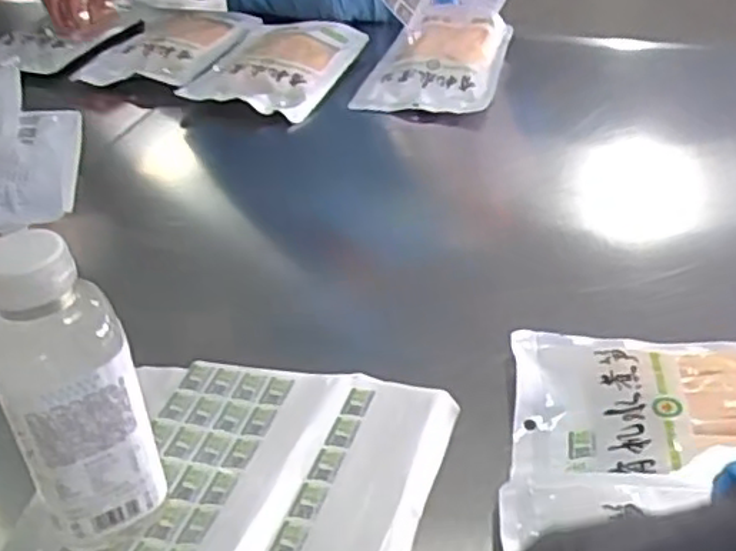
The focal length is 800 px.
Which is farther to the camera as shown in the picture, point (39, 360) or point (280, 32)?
point (280, 32)

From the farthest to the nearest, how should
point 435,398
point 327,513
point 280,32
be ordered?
point 280,32 → point 435,398 → point 327,513

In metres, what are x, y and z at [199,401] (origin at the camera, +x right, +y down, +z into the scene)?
(-0.113, 0.085, 0.551)

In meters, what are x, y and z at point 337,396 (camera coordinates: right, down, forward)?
(-0.020, 0.081, 0.542)

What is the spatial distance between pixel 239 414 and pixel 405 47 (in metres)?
0.66

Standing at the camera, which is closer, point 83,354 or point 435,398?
point 83,354

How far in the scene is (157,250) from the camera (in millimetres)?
1421

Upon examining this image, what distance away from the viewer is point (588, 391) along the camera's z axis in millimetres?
520

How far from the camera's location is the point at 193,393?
0.56m

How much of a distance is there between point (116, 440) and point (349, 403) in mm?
160

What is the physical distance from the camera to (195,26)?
3.597 ft

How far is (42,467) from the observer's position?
1.360 ft

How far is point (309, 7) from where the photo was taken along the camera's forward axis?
1.17 m

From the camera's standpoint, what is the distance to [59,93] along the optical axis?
39.64 inches

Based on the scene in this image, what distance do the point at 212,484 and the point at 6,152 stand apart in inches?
16.13

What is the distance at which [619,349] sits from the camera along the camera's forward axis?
540 millimetres

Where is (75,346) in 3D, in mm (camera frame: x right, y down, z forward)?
(-139, 34, 395)

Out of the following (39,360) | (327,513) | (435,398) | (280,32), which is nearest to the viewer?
(39,360)

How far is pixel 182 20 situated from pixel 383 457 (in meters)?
0.81

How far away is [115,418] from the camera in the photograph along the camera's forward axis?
418mm

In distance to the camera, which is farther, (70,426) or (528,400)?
(528,400)

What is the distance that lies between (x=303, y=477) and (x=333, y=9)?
84.9cm

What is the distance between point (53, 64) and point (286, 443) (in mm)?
745
